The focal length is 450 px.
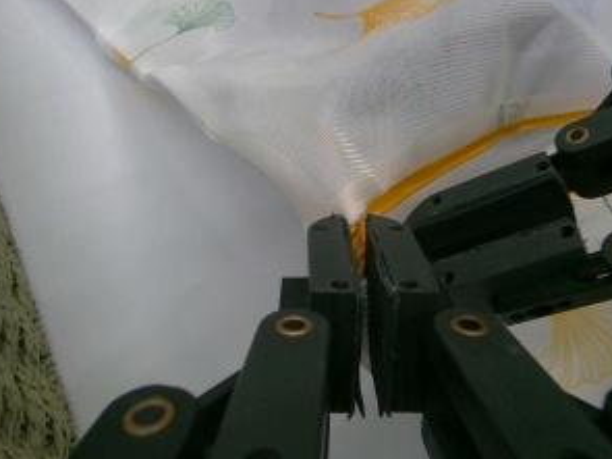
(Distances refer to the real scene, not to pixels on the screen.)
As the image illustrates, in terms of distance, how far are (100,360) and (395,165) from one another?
0.115 meters

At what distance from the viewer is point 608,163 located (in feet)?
0.305

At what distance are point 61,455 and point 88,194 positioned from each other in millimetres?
114

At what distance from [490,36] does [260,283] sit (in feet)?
0.389

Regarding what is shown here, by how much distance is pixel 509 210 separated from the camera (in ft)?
0.307

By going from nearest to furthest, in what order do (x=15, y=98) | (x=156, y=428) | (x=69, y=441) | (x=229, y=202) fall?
(x=156, y=428) < (x=69, y=441) < (x=229, y=202) < (x=15, y=98)

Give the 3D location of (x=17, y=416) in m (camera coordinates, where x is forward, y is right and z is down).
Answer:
(0.105, -0.067, 0.044)

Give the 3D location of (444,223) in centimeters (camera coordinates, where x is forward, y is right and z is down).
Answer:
(9.8, 3.1, -0.1)

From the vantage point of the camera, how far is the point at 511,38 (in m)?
0.154

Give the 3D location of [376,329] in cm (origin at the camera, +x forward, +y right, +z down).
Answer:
(8.5, 1.3, 1.9)

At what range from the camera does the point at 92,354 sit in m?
0.152

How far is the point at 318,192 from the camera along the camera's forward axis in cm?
12.4

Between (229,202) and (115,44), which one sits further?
(115,44)

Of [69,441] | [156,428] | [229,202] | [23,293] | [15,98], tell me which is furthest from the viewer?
[15,98]

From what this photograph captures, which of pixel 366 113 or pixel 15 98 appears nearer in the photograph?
pixel 366 113

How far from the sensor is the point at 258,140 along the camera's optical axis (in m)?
0.145

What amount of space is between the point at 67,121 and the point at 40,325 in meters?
0.122

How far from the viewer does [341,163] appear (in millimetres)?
121

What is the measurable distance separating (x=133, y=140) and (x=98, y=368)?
0.117 meters

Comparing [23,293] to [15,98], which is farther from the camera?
[15,98]

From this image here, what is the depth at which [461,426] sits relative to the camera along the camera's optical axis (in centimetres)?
6.7

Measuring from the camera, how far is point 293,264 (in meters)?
0.176
